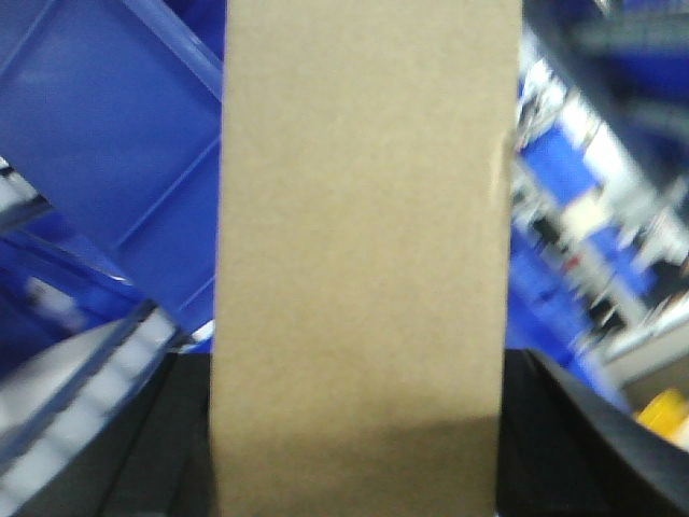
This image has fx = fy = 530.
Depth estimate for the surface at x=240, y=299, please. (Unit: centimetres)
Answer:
approximately 9.0 centimetres
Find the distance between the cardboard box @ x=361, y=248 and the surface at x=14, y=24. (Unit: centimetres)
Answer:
approximately 39.9 centimetres
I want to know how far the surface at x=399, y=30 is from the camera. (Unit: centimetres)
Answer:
approximately 9.2 centimetres
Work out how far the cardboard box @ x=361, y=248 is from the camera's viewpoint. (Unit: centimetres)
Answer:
approximately 8.8 centimetres
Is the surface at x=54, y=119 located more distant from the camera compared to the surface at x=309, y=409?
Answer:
yes
